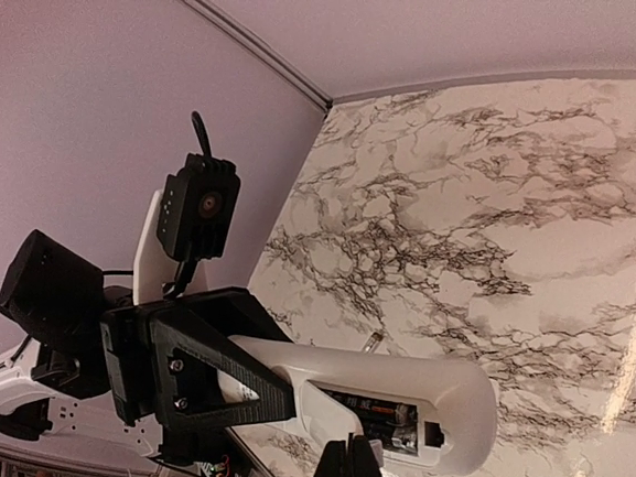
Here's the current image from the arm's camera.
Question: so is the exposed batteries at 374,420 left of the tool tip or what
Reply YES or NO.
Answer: NO

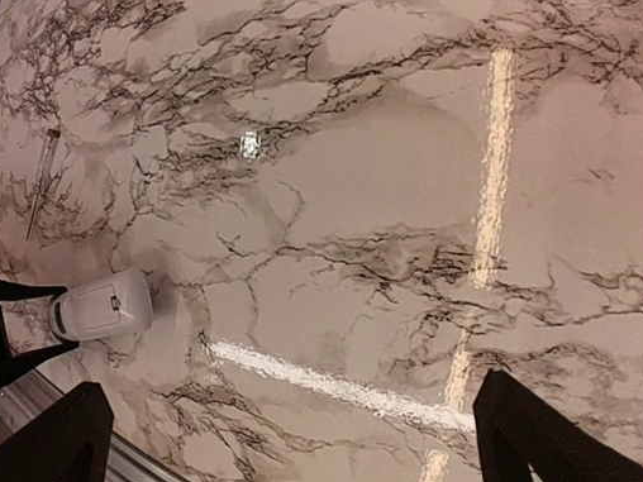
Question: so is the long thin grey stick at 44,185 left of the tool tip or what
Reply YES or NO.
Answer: YES

